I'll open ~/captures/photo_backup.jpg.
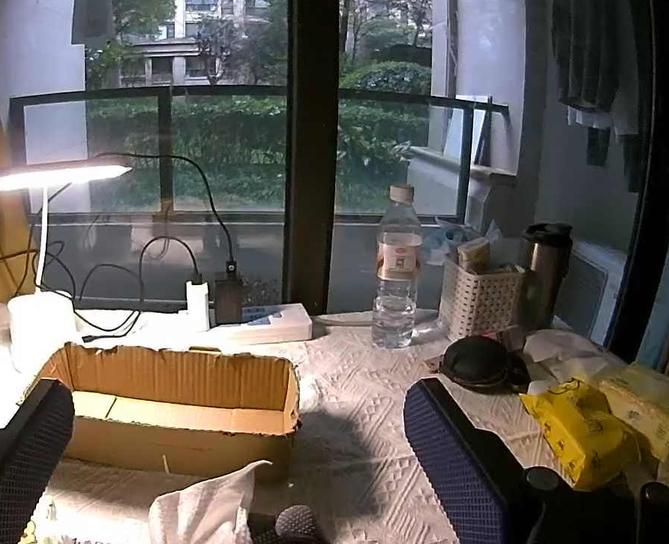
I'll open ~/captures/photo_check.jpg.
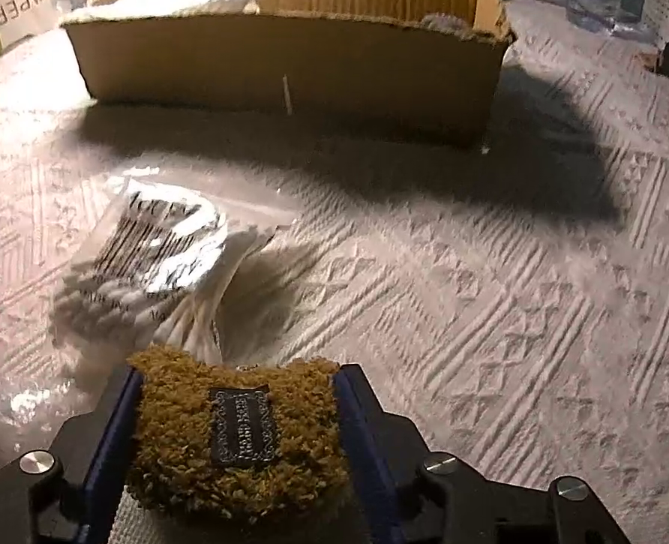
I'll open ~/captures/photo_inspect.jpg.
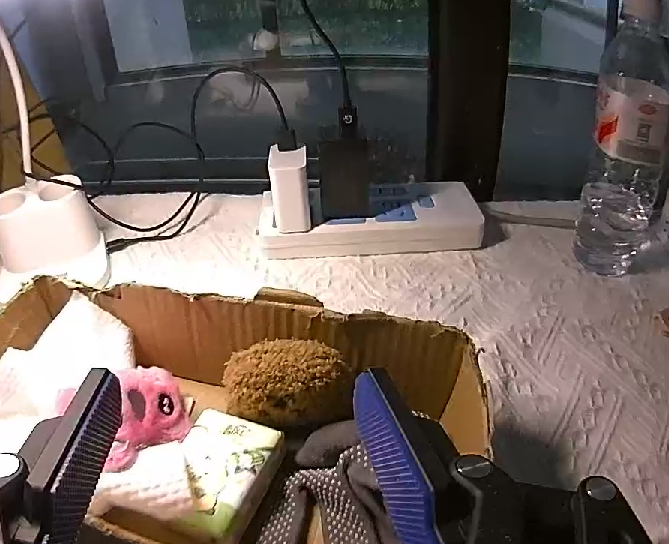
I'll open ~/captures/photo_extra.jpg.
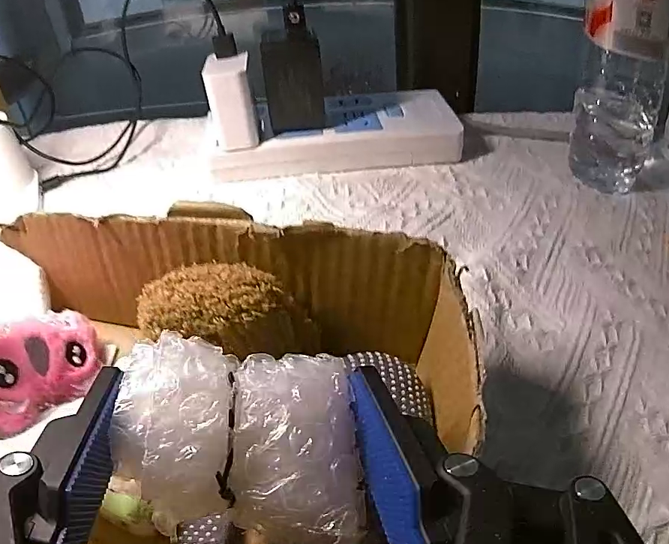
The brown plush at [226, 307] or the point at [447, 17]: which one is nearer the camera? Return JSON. {"value": "brown plush at [226, 307]"}
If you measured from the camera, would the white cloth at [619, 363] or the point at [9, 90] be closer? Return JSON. {"value": "white cloth at [619, 363]"}
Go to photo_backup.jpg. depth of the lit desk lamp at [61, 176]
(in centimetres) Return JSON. {"value_cm": 39.0}
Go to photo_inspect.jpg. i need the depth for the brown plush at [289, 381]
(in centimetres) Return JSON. {"value_cm": 21.2}
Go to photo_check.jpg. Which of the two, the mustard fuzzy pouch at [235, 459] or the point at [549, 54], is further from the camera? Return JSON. {"value": "point at [549, 54]"}
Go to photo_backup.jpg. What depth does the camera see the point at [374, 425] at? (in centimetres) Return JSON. {"value_cm": 48.7}
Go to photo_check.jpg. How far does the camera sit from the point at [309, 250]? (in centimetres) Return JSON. {"value_cm": 19.7}
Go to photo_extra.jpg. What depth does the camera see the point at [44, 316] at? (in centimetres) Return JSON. {"value_cm": 17.8}
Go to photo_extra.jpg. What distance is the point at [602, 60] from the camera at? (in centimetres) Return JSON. {"value_cm": 24.0}
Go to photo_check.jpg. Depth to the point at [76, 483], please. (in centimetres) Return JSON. {"value_cm": 6.6}
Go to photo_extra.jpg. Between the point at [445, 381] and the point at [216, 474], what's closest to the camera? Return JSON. {"value": "point at [216, 474]"}
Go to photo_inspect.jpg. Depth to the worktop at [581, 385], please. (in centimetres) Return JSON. {"value_cm": 26.5}
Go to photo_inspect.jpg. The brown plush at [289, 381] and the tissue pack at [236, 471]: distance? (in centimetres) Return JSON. {"value_cm": 4.9}
